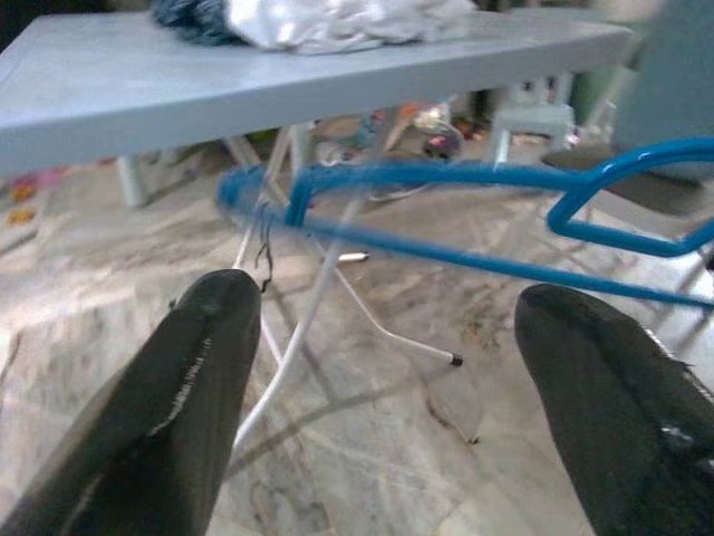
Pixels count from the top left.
* **pixel <319, 388> vs pixel <293, 353> farther:** pixel <319, 388>
* **range to pixel <93, 376> (millimeters):** 1087
* **depth at pixel <611, 210> (millimeters):** 953
* **farther one between pixel <590, 503> and pixel <45, 372>:** pixel <45, 372>
* **depth reading for pixel <87, 366> (millimeters):** 1114
* **pixel <611, 210> / pixel <293, 353> distance (millimeters):** 731
